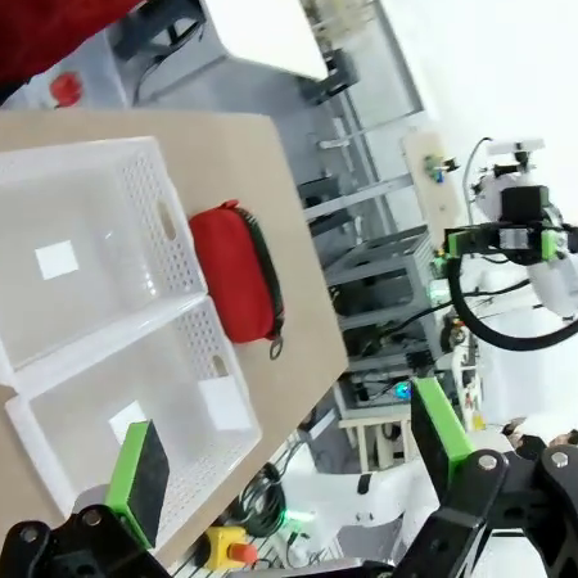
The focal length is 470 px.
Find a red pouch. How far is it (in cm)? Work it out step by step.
Position in the image: (231, 247)
Opposite edges: (218, 207), (260, 338)
Size in the image = √((260 − 218)² + (338 − 207)²) = 138 px
Physical size ≈ 20.4 cm
Distance = focal length × physical size ÷ size in the image = 470 × 20.4 ÷ 138 = 69.5 cm
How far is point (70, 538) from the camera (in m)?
0.10
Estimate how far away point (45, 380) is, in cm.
37.7
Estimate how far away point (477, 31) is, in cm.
319.0
